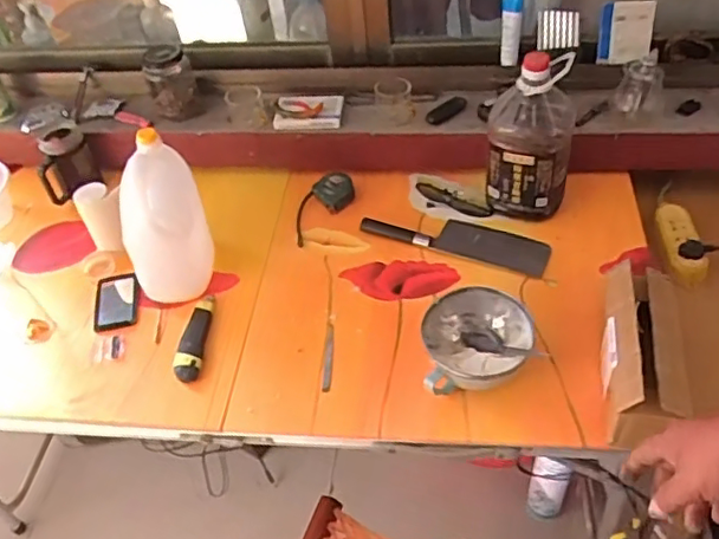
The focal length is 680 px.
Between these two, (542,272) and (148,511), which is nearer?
(542,272)

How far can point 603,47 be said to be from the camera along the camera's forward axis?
3.559 ft

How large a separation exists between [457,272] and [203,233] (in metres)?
0.391

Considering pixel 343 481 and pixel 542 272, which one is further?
pixel 343 481

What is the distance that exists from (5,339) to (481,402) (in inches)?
28.29

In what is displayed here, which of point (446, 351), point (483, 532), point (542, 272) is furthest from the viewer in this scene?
point (483, 532)

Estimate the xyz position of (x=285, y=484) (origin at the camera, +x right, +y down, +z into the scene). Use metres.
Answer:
(-0.153, 0.444, 1.407)

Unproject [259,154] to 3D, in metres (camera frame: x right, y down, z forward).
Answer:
(-0.182, -0.210, 1.239)

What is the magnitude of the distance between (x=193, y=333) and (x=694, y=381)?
0.697 metres

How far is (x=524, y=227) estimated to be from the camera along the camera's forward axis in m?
1.086

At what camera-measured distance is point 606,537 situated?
110.0 cm

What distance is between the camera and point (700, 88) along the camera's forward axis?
1077 millimetres

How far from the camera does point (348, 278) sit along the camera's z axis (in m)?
1.112

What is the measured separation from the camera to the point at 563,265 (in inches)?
40.61

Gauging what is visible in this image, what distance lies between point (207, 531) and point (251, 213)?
647 mm

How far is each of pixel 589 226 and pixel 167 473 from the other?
95.1 cm

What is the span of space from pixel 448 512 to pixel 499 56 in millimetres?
849

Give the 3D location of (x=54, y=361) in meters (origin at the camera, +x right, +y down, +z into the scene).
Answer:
(-0.452, 0.136, 1.010)

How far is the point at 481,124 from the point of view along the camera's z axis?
1.145 meters

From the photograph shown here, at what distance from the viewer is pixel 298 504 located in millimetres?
1388

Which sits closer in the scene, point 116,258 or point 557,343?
point 557,343

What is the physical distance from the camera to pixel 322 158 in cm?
123.2

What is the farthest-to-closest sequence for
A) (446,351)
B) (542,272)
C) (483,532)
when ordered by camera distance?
1. (483,532)
2. (542,272)
3. (446,351)
